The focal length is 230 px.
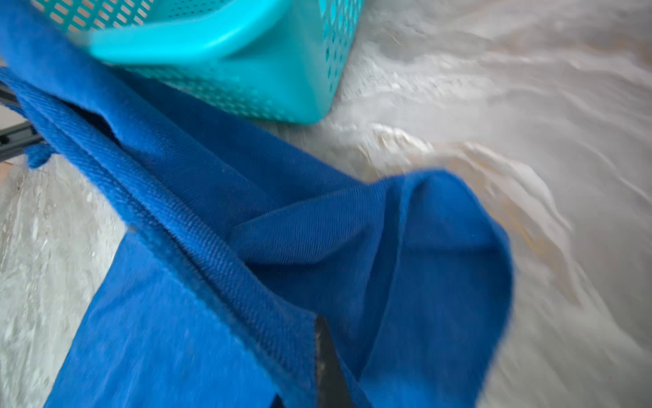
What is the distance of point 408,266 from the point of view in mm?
123

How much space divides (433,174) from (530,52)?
8.5cm

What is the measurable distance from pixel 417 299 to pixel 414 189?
0.055 meters

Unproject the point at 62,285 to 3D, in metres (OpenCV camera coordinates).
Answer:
(-0.268, 0.086, 0.246)

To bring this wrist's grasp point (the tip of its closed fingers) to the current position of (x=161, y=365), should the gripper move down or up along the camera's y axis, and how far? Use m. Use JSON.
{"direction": "down", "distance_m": 0.055}

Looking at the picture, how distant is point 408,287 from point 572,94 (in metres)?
0.125

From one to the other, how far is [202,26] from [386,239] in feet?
0.410

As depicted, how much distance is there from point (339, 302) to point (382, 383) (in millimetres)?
41

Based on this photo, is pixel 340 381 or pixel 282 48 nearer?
pixel 340 381

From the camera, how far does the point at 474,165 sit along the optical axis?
0.126m

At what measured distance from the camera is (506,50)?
13.4 cm

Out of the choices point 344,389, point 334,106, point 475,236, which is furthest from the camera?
point 334,106

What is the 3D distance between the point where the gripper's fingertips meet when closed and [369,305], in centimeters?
4.5

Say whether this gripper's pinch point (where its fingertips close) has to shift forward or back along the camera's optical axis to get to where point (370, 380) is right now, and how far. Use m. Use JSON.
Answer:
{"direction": "forward", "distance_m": 0.022}

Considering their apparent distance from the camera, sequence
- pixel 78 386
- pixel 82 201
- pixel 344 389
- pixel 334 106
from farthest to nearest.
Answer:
pixel 82 201
pixel 78 386
pixel 334 106
pixel 344 389

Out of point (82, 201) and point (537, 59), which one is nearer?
point (537, 59)

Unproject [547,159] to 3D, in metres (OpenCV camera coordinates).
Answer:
(0.119, -0.019, 0.114)

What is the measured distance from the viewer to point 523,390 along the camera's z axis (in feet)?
0.323

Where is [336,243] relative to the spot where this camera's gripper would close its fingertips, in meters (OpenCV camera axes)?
(0.015, -0.027, 0.037)

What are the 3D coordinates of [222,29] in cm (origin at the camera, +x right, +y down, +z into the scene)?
(-3.1, -5.7, 8.1)

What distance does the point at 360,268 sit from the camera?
0.423ft

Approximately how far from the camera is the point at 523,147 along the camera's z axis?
0.119m

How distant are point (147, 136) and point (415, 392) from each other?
6.67 inches

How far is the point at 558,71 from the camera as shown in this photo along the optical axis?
121 millimetres

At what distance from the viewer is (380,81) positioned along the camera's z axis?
15.9 centimetres

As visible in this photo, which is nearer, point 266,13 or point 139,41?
point 266,13

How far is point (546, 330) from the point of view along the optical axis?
0.100 metres
